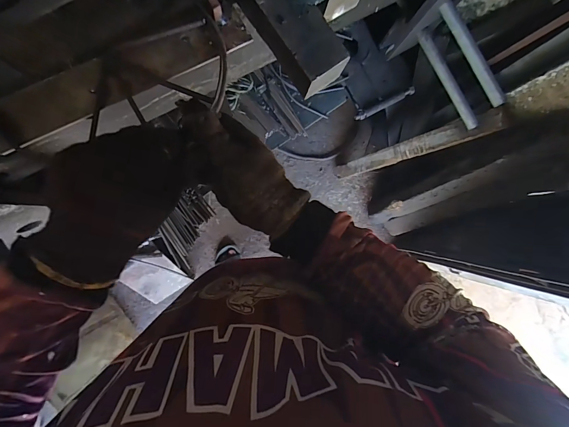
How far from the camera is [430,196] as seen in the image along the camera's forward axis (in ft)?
3.34

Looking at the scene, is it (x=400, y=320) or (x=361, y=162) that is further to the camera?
(x=361, y=162)

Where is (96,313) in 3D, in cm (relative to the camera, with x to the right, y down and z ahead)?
(-65.6, 34.9, 116.0)

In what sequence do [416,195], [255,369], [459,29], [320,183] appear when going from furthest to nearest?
[320,183] > [416,195] > [459,29] > [255,369]

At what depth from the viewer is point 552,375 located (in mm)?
1534

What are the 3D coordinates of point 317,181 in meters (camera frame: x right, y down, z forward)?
(0.138, -0.131, 1.313)

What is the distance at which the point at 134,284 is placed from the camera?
1.06 meters

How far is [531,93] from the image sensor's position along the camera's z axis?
731 millimetres

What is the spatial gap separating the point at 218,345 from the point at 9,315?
0.517 feet

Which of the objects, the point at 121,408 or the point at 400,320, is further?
the point at 400,320

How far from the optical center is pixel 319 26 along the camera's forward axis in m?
0.31

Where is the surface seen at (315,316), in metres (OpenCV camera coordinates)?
(0.030, 0.097, 0.302)

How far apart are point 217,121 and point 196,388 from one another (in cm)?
21.7

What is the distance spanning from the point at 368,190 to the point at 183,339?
1.16 meters

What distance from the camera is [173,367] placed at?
230 millimetres

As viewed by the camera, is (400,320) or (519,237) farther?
(519,237)

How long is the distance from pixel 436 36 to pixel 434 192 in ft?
1.56

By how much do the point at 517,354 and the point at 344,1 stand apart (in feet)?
1.23

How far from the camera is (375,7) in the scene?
538mm

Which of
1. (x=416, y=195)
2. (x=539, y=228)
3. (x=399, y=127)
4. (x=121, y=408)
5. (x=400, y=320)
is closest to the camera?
(x=121, y=408)

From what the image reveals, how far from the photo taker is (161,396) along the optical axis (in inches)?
8.17

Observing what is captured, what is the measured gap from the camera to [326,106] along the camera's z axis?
934 millimetres

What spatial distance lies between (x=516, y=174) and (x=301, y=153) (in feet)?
2.47
